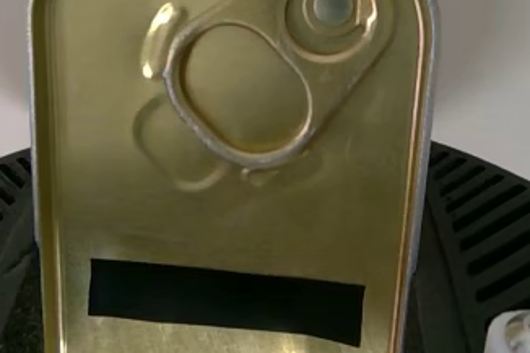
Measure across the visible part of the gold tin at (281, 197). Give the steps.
Physical size ~ 5.7 cm
Edge pixels: (36, 197), (423, 197)
Size in the image = 423 - 36 = 387 px
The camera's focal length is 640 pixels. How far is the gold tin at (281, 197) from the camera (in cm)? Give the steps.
Depth = focal length * physical size / size in the image = 640 * 5.7 / 387 = 9.4 cm
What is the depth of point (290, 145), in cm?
9.2
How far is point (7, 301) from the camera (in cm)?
8.4
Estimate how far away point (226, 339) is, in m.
0.097
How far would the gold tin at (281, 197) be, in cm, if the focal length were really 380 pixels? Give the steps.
Depth = focal length * physical size / size in the image = 380 * 5.7 / 387 = 5.6 cm
